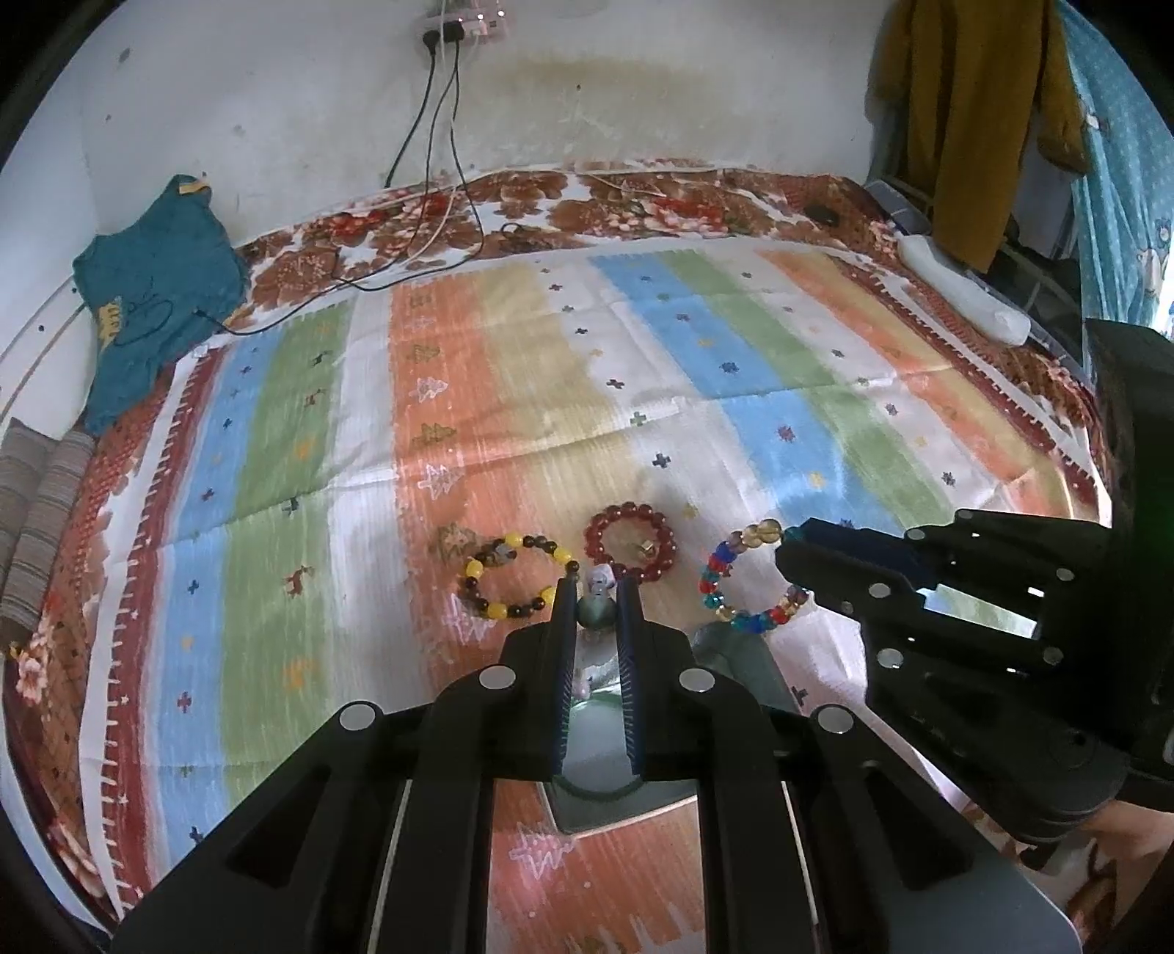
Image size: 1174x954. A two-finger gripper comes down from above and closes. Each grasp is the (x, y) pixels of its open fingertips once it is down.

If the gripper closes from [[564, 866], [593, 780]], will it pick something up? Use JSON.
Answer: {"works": true}

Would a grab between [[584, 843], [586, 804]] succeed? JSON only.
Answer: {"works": true}

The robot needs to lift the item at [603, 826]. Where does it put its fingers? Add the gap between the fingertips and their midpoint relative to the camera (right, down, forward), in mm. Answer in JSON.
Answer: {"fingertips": [[576, 852], [594, 795]], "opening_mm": 35, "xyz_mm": [-5, 177, 186]}

